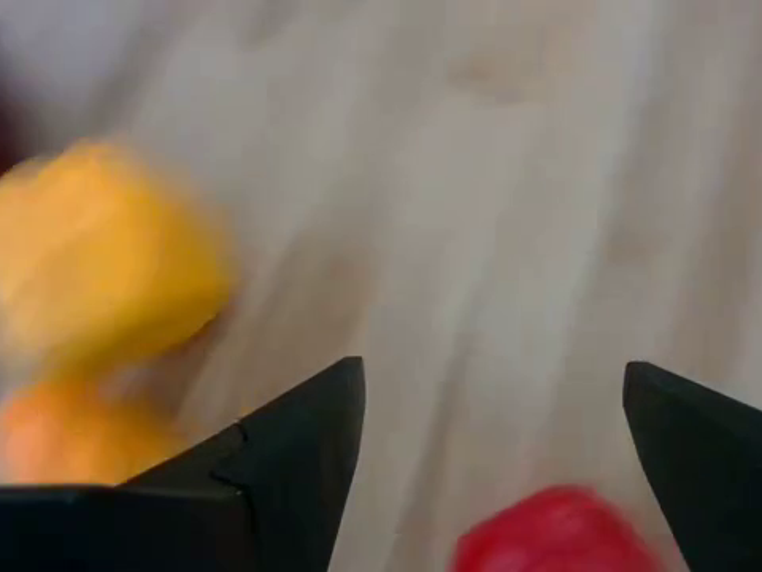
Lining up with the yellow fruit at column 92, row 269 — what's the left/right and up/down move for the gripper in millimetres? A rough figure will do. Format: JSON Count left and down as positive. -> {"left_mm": 124, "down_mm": -6}
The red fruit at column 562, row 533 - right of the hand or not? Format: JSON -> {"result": true}
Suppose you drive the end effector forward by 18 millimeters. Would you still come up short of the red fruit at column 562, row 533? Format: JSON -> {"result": true}
